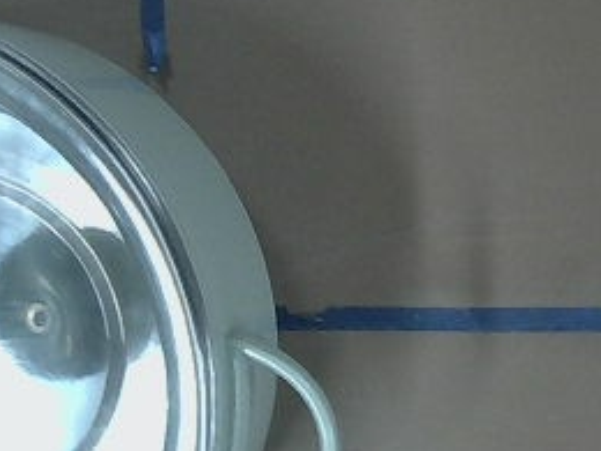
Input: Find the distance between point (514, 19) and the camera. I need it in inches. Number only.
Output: 16.9
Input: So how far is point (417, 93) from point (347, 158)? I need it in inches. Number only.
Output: 1.5
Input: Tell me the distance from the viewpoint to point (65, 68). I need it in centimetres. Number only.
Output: 34.0
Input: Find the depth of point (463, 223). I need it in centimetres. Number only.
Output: 43.5
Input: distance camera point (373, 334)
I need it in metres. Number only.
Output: 0.442
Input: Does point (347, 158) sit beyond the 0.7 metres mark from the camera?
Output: no
